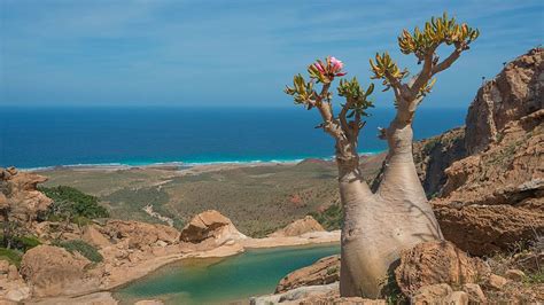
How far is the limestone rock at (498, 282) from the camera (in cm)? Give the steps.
Opposite edges: (488, 277), (507, 283)
Actual size ~ 17.3 cm
Size in the image = sqrt((507 - 488)**2 + (283 - 277)**2) = 20 px
Focal length ~ 570 px
Depth = focal length * actual size / size in the image = 570 * 17.3 / 20 = 493.1 cm
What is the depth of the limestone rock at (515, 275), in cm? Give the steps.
Opposite edges: (505, 271), (524, 277)
Actual size ~ 18.9 cm
Size in the image = sqrt((524 - 505)**2 + (277 - 271)**2) = 20 px
Depth = focal length * actual size / size in the image = 570 * 18.9 / 20 = 538.6 cm
